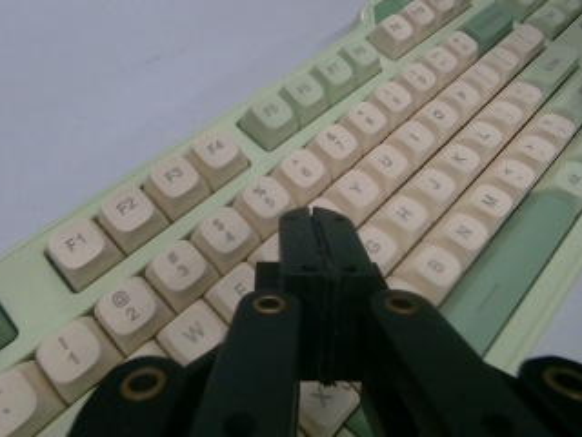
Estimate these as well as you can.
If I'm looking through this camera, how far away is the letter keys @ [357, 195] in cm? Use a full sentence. From the lens, the letter keys @ [357, 195] is about 14.6cm away.
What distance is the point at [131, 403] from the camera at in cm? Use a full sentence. From the lens, the point at [131, 403] is about 5.4cm away.
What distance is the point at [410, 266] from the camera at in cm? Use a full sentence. The camera is separated from the point at [410, 266] by 13.4cm.
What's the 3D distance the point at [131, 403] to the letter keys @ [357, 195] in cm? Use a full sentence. The letter keys @ [357, 195] lies at a distance from the point at [131, 403] of about 10.8cm.
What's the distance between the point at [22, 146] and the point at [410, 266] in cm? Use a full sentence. The distance from the point at [22, 146] to the point at [410, 266] is 18.7cm.
